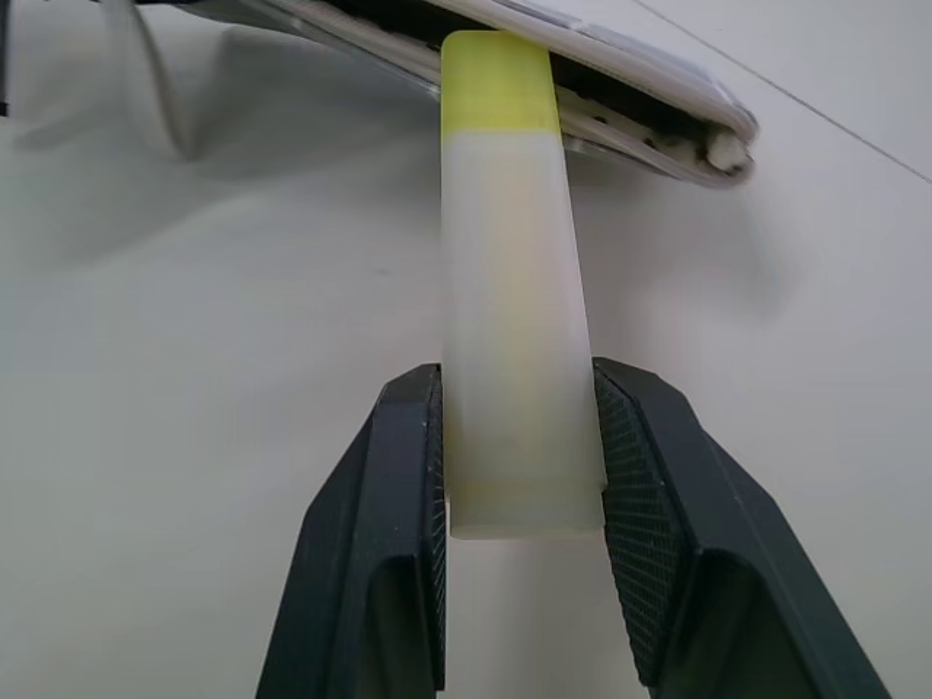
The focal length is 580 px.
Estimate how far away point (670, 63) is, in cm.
12.1
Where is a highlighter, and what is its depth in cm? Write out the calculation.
Location: (510, 291)
Endpoints: (446, 286), (581, 282)
Size in pixels = sqrt((581 - 446)^2 + (286 - 282)^2) = 135 px
Real size ≈ 2.3 cm
Distance from the camera = focal length * real size / size in pixels = 580 * 2.3 / 135 = 9.9 cm
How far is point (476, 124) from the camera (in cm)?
11.0
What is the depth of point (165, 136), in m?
0.200
